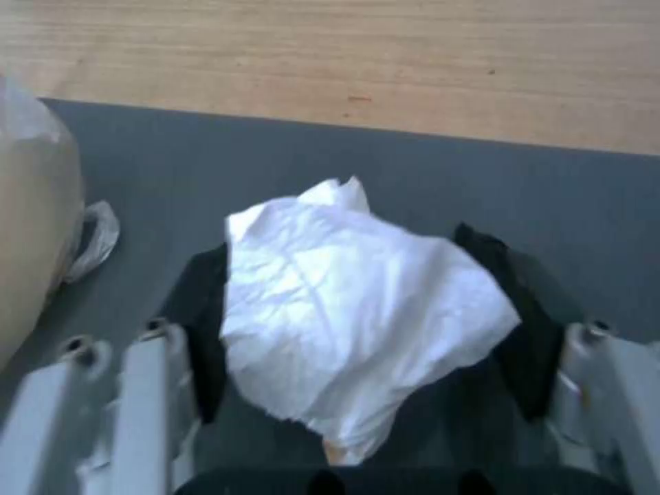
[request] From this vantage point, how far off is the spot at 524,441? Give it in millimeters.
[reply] approximately 101 mm
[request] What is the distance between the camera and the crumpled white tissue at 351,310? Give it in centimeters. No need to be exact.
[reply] approximately 8 cm
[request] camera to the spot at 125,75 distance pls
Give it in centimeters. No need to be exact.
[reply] approximately 19 cm
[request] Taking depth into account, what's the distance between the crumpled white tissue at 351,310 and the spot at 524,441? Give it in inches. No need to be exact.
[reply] approximately 3 in
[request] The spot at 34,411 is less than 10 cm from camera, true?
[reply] yep
